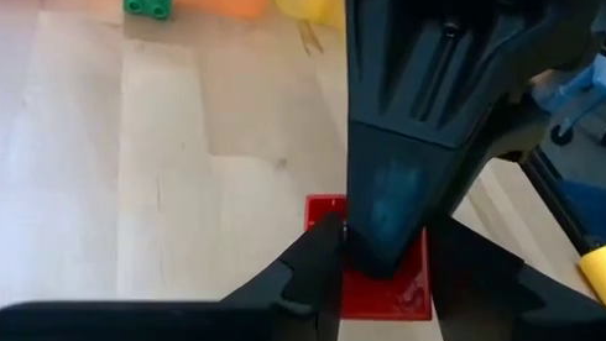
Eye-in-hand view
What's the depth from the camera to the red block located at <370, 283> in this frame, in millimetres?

96mm

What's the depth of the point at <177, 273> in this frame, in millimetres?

190mm

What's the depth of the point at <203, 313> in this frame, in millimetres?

36mm

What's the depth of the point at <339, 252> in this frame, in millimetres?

83mm

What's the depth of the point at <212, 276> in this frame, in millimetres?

194mm

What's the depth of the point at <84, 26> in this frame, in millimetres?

269mm

